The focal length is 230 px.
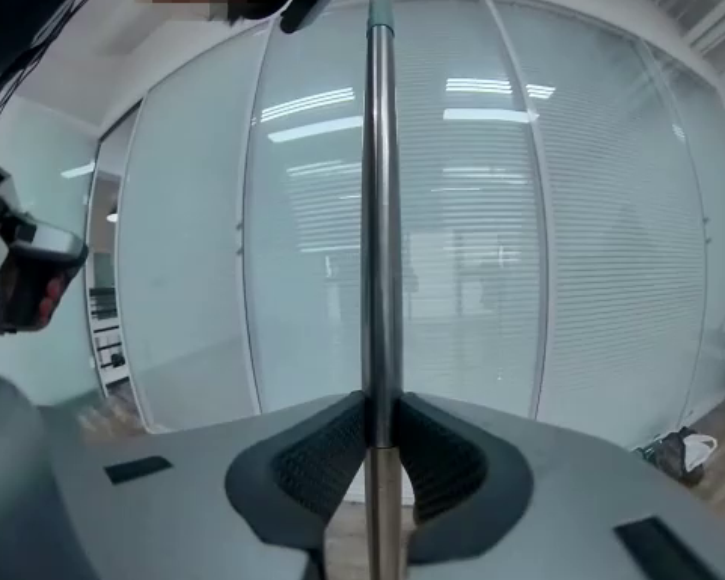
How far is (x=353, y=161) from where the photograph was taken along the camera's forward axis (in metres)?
0.688

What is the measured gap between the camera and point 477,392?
2.200 feet

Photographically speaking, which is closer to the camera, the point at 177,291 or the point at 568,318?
the point at 568,318

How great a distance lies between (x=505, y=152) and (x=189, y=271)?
51.04 inches

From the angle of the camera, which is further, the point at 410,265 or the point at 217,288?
the point at 217,288

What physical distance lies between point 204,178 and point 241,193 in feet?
0.818

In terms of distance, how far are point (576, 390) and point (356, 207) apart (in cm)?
100.5

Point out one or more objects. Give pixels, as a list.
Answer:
- glass wall (575, 237)

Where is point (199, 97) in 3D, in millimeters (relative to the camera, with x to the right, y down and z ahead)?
(-846, -954, 799)

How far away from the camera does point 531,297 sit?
603 mm

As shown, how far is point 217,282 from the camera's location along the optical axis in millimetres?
833

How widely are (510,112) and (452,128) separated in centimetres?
22.4

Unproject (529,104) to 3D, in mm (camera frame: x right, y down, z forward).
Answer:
(567, -639, 522)

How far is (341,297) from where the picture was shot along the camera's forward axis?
0.740 meters

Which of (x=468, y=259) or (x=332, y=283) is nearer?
(x=468, y=259)

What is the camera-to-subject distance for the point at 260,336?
2.716 feet

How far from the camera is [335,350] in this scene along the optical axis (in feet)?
2.506

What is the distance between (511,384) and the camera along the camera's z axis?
64.1 centimetres
